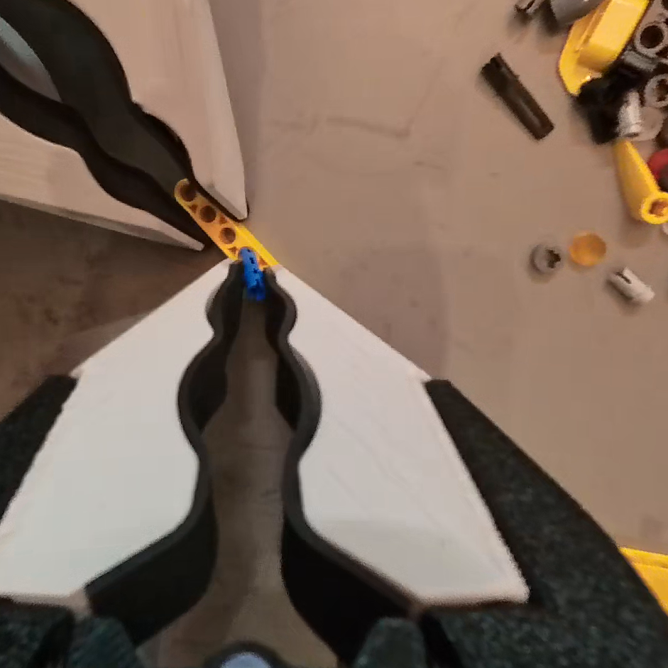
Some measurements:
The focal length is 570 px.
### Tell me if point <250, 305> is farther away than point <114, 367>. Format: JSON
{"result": true}

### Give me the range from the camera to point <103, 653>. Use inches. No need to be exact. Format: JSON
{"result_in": 2}

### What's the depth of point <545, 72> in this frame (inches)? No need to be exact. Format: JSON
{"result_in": 6}

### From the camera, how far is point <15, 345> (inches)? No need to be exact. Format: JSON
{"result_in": 7}

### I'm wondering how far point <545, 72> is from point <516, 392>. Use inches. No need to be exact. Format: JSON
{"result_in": 3}

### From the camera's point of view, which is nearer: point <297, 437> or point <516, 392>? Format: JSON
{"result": "point <297, 437>"}

